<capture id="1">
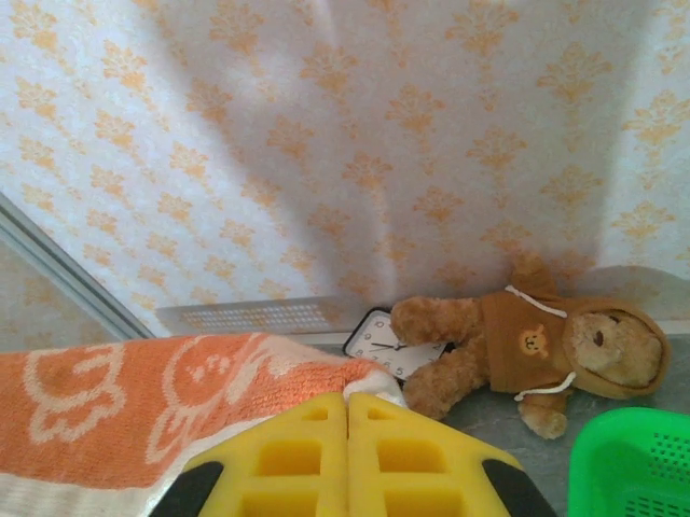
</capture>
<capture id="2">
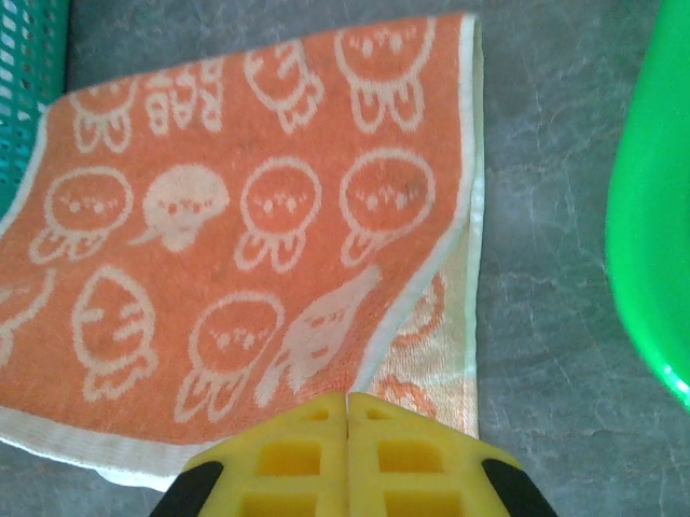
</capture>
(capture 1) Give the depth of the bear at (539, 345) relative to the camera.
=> Around 49.2 cm.
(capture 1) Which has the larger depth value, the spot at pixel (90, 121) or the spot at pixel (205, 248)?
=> The spot at pixel (205, 248) is further away.
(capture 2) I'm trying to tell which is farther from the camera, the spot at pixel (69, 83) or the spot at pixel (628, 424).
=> The spot at pixel (69, 83) is more distant.
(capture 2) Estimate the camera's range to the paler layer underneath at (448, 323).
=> 19.8 cm from the camera.
